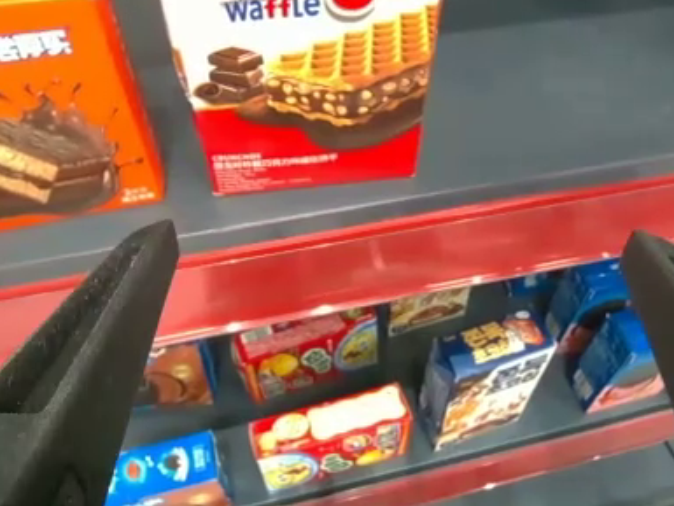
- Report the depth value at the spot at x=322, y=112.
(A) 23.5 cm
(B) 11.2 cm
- (A)
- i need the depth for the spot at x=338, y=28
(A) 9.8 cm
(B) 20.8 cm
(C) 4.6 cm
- (B)
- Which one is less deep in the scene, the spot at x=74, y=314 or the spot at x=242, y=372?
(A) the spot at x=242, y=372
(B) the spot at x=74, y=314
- (B)
